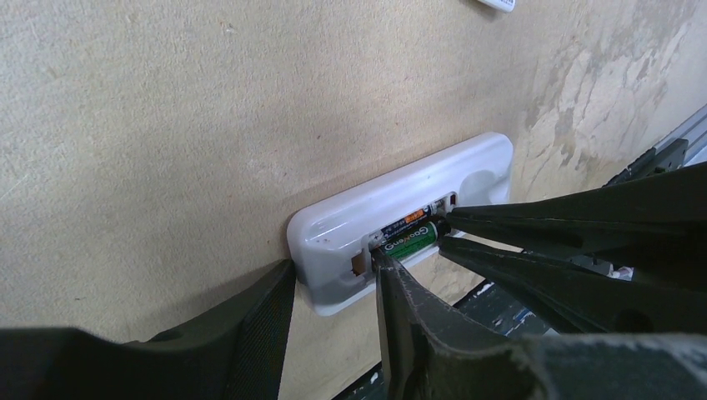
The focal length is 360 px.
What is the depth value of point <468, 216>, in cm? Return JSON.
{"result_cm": 15.6}
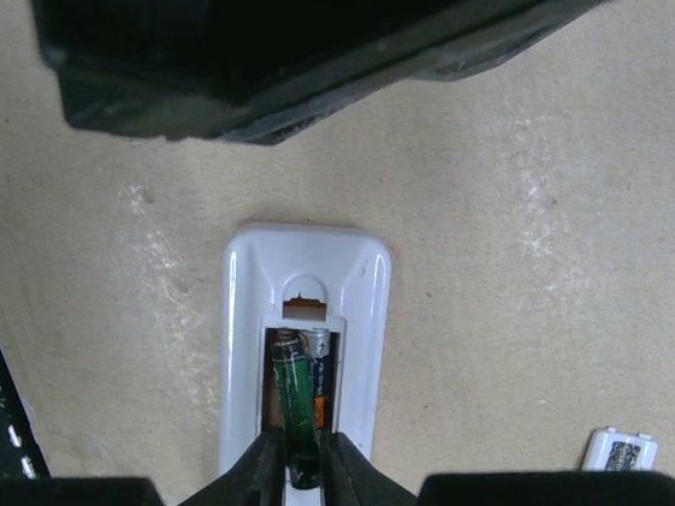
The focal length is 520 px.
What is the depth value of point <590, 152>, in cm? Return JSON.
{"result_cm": 15.6}
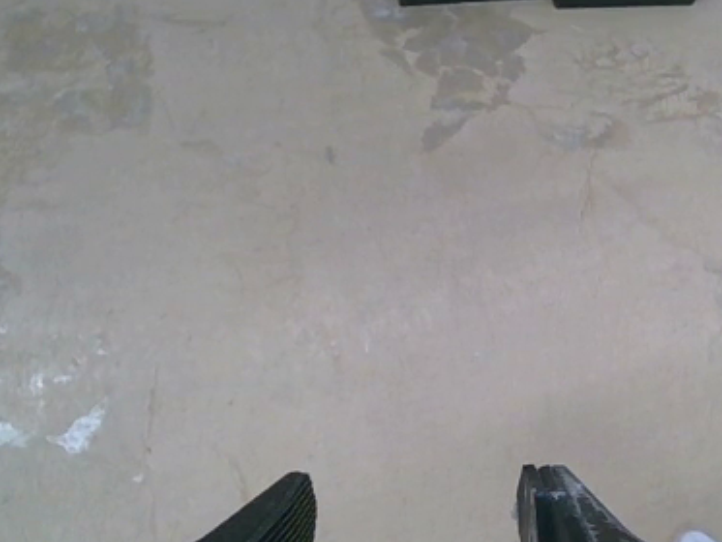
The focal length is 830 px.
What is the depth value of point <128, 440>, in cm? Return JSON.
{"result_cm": 39.7}
